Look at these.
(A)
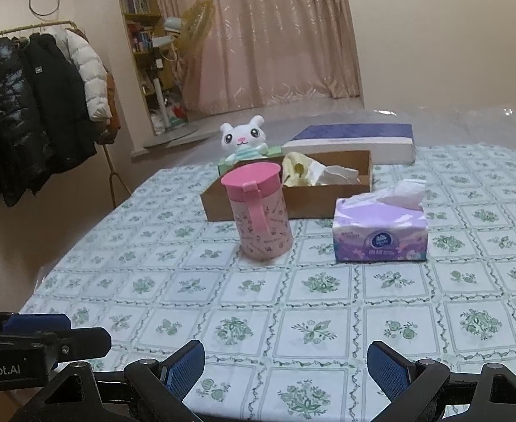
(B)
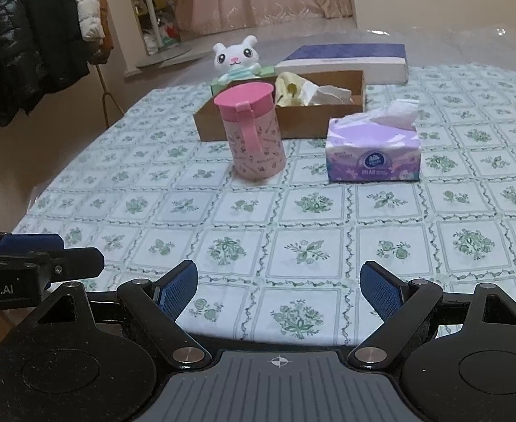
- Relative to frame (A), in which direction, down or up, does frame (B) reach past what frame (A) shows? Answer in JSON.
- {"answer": "down"}
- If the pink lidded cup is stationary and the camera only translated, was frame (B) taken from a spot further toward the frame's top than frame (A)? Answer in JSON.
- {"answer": "no"}
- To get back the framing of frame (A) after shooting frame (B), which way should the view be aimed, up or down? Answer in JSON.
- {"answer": "up"}
